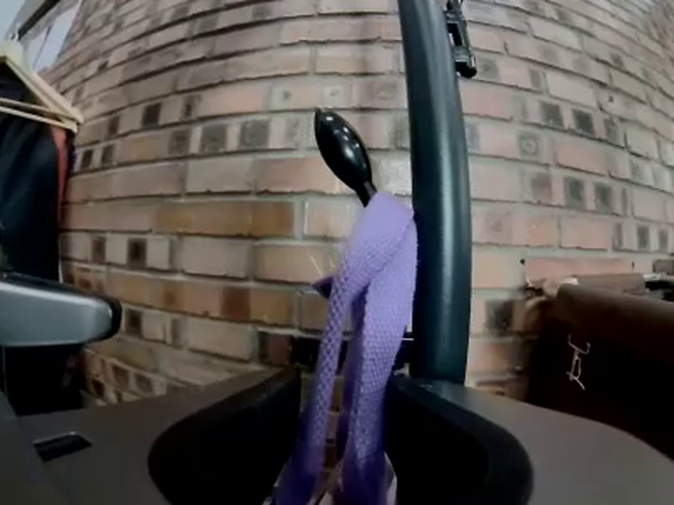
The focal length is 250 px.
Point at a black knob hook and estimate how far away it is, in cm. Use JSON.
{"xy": [346, 152], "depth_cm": 11.1}
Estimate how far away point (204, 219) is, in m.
0.35
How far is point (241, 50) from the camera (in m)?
0.34
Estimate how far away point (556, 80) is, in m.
0.31
